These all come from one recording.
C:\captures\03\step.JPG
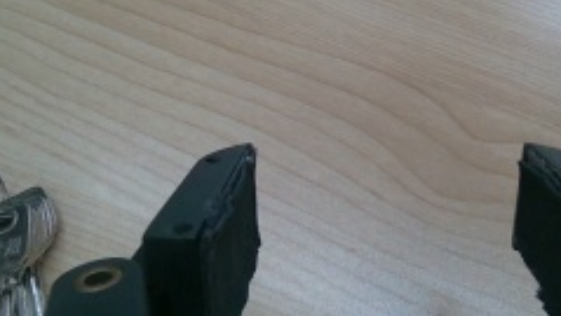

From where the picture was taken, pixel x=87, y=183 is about 0.17 m away.
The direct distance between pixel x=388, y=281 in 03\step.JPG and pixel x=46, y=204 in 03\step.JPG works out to 0.10 m.
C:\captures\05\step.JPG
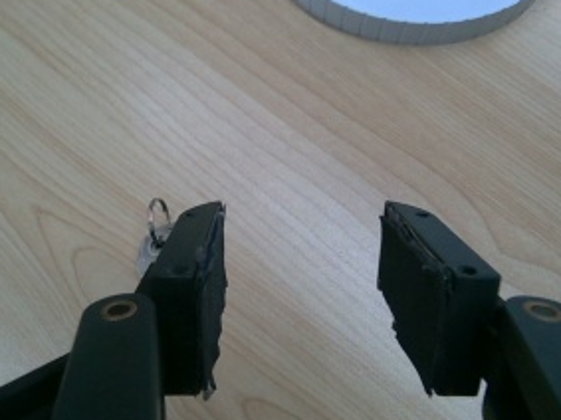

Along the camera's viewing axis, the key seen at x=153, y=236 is 0.19 m out.
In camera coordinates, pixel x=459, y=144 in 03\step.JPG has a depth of 0.16 m.
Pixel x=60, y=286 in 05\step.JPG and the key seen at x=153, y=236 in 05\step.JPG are 0.05 m apart.
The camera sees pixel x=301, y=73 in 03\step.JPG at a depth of 0.18 m.
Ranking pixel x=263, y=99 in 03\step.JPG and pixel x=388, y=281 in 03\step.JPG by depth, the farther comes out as pixel x=263, y=99 in 03\step.JPG.
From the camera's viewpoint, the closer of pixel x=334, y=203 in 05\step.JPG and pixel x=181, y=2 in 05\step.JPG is pixel x=334, y=203 in 05\step.JPG.
